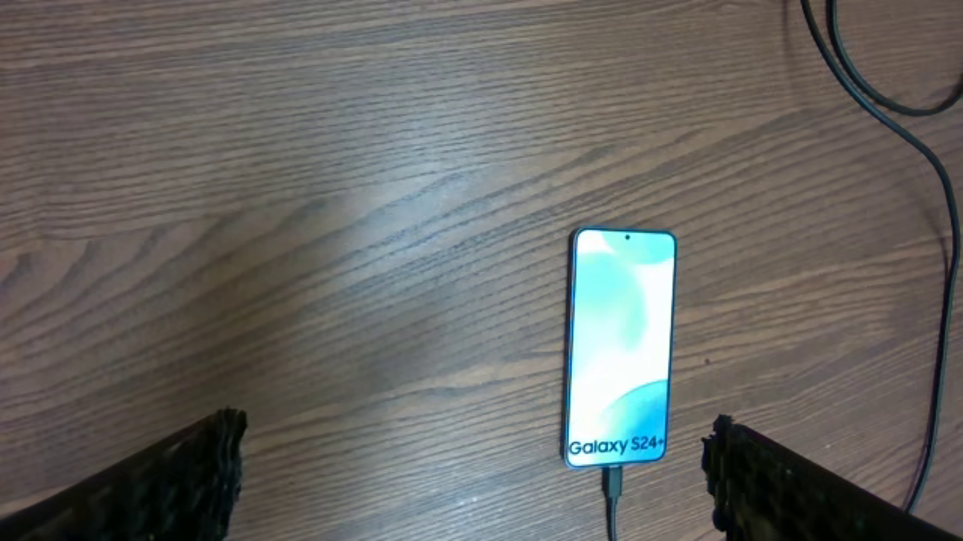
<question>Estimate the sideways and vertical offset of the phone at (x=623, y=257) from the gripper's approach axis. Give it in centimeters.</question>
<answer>right 9.3 centimeters, down 6.1 centimeters</answer>
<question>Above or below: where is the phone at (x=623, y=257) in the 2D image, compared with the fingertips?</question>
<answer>above</answer>
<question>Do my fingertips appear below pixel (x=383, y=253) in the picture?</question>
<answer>yes</answer>
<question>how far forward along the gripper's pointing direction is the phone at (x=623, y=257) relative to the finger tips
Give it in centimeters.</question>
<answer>~22.2 centimeters</answer>
